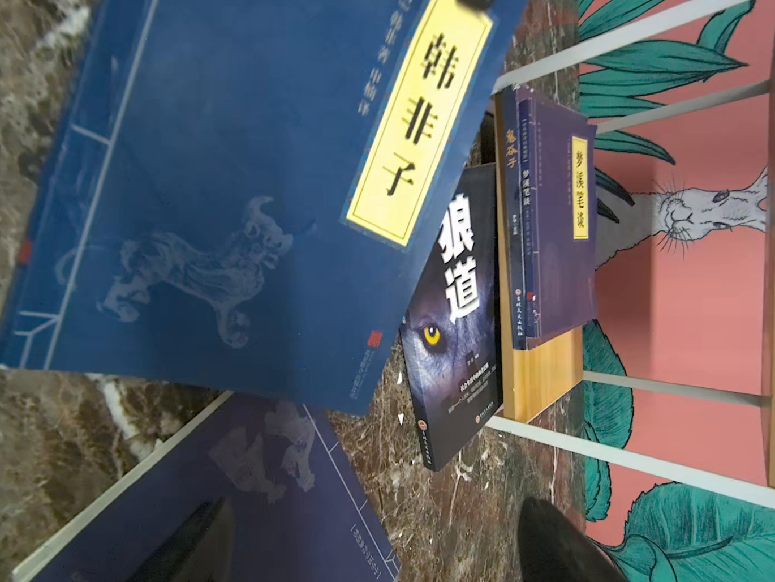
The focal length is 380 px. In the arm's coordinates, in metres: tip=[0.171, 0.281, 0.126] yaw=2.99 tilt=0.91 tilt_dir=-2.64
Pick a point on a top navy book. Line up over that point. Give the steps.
Top navy book: at (270, 125)
Where the gripper would land: (192, 432)
Offset right in the picture ≈ -0.003 m
Offset up in the picture ≈ 0.106 m
Picture right, in the arm's axes = (cos(yaw), sin(yaw)) = (cos(2.99), sin(2.99)) = (-0.989, 0.151)
Picture up, in the arm's axes = (-sin(yaw), cos(yaw)) = (-0.151, -0.989)
Move = offset right · picture right + offset up · picture up = -0.003 · (-0.989, 0.151) + 0.106 · (-0.151, -0.989) = (-0.013, -0.105) m
Target = tip + move = (0.171, 0.281) + (-0.013, -0.105) = (0.158, 0.176) m
Distance to move = √((-0.013)² + (-0.105)²) = 0.106 m
Lined up before moving (within 0.02 m)? 0.106 ≥ 0.02, so no
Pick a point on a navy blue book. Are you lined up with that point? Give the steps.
Navy blue book: at (250, 474)
Where the gripper would land: (192, 432)
Offset right in the picture ≈ 0.028 m
Offset up in the picture ≈ -0.025 m
Picture right, in the arm's axes = (cos(yaw), sin(yaw)) = (cos(2.99), sin(2.99)) = (-0.989, 0.151)
Picture up, in the arm's axes = (-sin(yaw), cos(yaw)) = (-0.151, -0.989)
Move = offset right · picture right + offset up · picture up = 0.028 · (-0.989, 0.151) + (-0.025) · (-0.151, -0.989) = (-0.024, 0.029) m
Target = tip + move = (0.171, 0.281) + (-0.024, 0.029) = (0.147, 0.310) m
Distance to move = √((-0.024)² + 0.029²) = 0.038 m
Lined up (within 0.02 m)? 0.038 ≥ 0.02, so no
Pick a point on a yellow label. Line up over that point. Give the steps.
Yellow label: at (431, 83)
Where the gripper would land: (192, 432)
Offset right in the picture ≈ 0.055 m
Offset up in the picture ≈ 0.134 m
Picture right, in the arm's axes = (cos(yaw), sin(yaw)) = (cos(2.99), sin(2.99)) = (-0.989, 0.151)
Picture up, in the arm's axes = (-sin(yaw), cos(yaw)) = (-0.151, -0.989)
Move = offset right · picture right + offset up · picture up = 0.055 · (-0.989, 0.151) + 0.134 · (-0.151, -0.989) = (-0.075, -0.124) m
Target = tip + move = (0.171, 0.281) + (-0.075, -0.124) = (0.096, 0.157) m
Distance to move = √((-0.075)² + (-0.124)²) = 0.145 m
Lined up before moving (within 0.02 m)? 0.145 ≥ 0.02, so no
